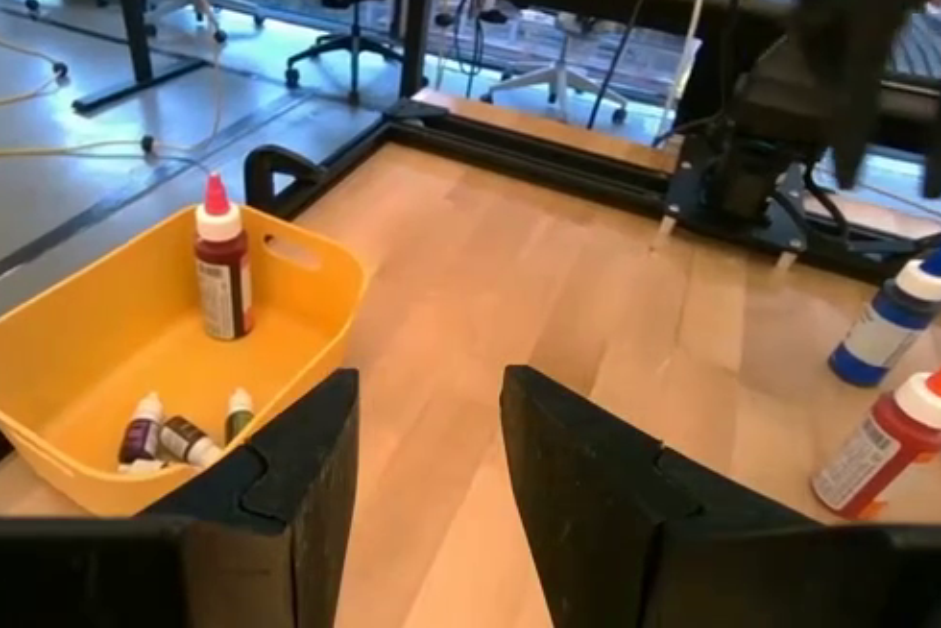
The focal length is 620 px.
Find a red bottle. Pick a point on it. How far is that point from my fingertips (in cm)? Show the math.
Where the fingertips would meet: pixel (437, 396), depth ≈ 11.0 cm
Red bottle: pixel (217, 281), depth ≈ 40.7 cm
Ahead = object depth - fingertip depth = 40.7 - 11.0 = 29.7 cm
Right of the fingertips ≈ -11.6 cm
Down from the fingertips ≈ -2.3 cm
Distance = √(ahead² + right² + down²) = √(29.7² + (-11.6)² + (-2.3)²) = 32.0 cm
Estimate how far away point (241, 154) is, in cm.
248.7
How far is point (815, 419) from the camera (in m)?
0.421
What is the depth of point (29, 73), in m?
2.976
